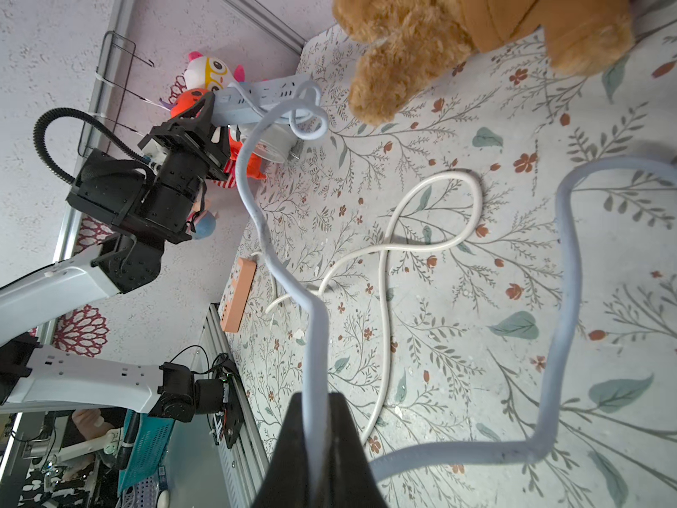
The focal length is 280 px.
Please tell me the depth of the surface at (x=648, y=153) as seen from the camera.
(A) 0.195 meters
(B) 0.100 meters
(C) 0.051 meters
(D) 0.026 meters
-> (A)
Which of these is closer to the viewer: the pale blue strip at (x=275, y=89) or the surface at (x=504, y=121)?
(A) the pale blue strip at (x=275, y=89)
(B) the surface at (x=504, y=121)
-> (B)
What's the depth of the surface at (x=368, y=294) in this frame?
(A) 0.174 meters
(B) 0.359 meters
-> (B)
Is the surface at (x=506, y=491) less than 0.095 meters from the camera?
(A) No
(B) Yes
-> (A)
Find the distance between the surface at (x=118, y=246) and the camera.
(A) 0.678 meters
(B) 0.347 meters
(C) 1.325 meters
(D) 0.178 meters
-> (B)
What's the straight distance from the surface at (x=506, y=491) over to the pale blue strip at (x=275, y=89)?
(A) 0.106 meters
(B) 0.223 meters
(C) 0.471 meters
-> (C)
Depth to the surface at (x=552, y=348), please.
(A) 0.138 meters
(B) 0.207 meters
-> (B)
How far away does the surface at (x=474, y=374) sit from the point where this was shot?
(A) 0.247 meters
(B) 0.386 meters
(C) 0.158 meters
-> (A)
